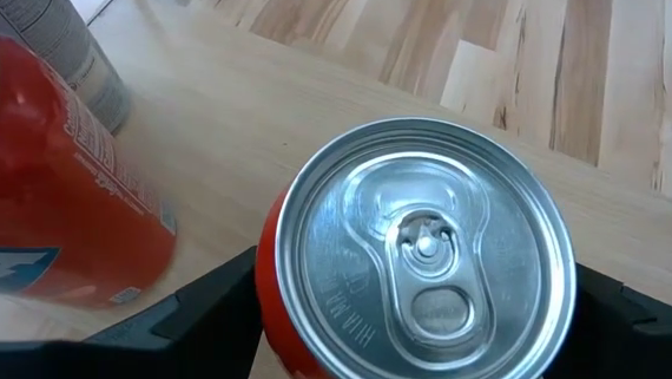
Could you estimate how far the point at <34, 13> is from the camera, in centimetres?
It's 15.2 cm away.
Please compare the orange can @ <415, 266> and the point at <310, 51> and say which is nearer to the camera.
the orange can @ <415, 266>
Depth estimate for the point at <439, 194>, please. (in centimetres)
8.2 cm, roughly.
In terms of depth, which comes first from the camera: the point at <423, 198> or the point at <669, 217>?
The point at <423, 198> is closer to the camera.
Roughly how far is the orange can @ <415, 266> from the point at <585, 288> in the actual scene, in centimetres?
3.3 cm or so.
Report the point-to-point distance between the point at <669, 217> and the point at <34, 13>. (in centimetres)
Just about 34.2 cm.
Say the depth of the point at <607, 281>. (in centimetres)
I'd say 7.5 cm.
